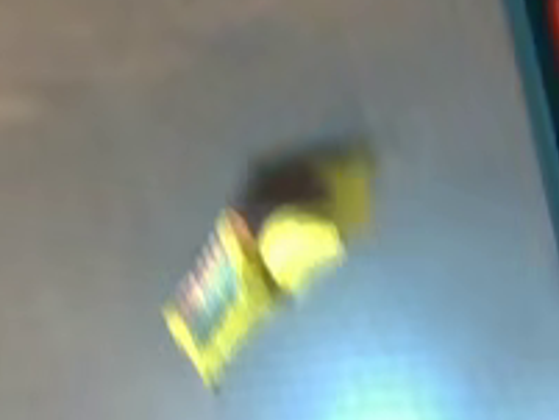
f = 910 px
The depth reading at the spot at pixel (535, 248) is 34 cm.
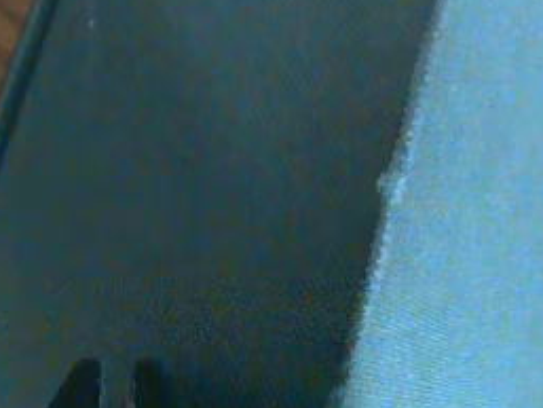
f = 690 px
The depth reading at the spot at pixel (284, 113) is 10 cm.
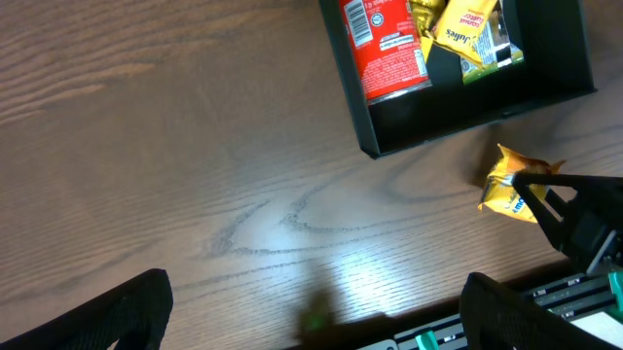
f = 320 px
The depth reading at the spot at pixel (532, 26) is 31 cm.
